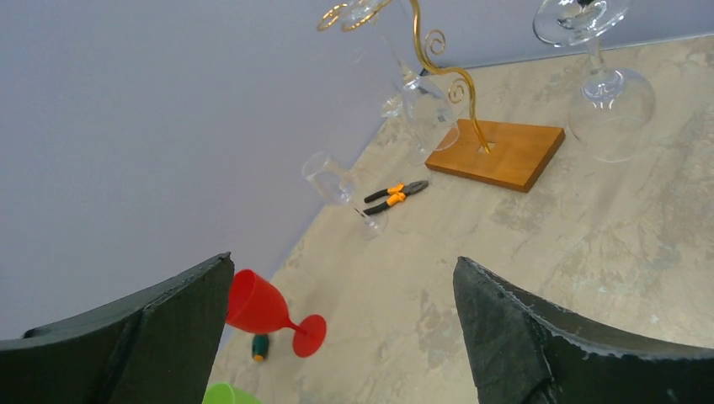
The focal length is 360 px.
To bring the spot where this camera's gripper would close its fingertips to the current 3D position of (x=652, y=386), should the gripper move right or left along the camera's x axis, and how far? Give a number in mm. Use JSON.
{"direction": "right", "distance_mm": 49}

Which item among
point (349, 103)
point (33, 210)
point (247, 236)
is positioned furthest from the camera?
point (349, 103)

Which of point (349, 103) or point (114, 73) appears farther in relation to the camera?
point (349, 103)

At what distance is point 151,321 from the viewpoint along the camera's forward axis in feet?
0.29

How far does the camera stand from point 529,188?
0.54m

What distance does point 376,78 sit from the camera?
0.89 metres

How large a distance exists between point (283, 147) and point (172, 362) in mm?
699

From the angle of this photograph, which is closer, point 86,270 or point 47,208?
point 47,208

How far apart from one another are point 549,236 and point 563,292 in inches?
3.25

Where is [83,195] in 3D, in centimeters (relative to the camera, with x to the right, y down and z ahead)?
(-43.9, -1.5, 56.3)

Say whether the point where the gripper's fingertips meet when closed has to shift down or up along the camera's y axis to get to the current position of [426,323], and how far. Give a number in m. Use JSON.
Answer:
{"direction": "down", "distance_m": 0.143}

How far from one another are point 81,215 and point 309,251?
0.40m

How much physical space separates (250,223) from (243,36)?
36.1 cm

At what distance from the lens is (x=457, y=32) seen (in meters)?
0.87

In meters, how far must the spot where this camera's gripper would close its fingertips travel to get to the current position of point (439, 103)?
0.40

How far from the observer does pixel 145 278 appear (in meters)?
0.64

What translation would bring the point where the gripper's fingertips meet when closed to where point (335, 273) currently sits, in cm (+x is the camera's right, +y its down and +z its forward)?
(-4.3, 10.5, 53.1)

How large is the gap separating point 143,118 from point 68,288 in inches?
11.75

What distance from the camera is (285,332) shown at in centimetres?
66.1

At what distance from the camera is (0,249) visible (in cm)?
51.4

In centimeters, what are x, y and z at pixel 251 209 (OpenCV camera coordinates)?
(-22.9, 0.8, 74.5)

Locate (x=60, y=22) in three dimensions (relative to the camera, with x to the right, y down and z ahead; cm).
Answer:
(-42.2, -25.5, 50.0)

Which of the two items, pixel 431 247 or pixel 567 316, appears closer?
pixel 567 316

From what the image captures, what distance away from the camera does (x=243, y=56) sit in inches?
26.73

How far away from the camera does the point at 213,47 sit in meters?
0.64

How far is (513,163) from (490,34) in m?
0.41

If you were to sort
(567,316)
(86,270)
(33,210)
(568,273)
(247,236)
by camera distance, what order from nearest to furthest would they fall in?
(567,316) < (568,273) < (33,210) < (86,270) < (247,236)
